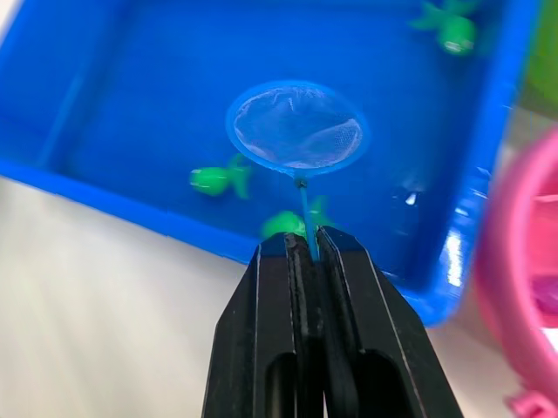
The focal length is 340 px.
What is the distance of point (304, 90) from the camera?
0.626 feet

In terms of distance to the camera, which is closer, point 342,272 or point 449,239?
point 342,272

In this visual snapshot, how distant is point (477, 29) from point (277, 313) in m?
0.200

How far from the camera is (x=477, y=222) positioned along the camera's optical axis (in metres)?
0.123

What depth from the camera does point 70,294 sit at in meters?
0.253

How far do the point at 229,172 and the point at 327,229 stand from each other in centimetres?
13.1

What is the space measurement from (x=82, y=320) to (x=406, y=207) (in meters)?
0.234

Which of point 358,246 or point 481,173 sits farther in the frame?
point 481,173

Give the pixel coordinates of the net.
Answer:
(296, 129)

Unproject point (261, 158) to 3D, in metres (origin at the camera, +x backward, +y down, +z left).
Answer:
(-0.173, -0.025, 0.009)

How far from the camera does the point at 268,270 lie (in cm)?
6.9

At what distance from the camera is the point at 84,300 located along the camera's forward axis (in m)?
0.249

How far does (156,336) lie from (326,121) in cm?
17.5

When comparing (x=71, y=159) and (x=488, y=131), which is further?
(x=71, y=159)

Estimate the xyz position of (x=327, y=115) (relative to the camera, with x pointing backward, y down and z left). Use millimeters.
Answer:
(-184, -50, -26)

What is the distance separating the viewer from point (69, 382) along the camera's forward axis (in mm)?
237

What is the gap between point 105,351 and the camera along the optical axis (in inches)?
9.27

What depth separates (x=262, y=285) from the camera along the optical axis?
0.066 m
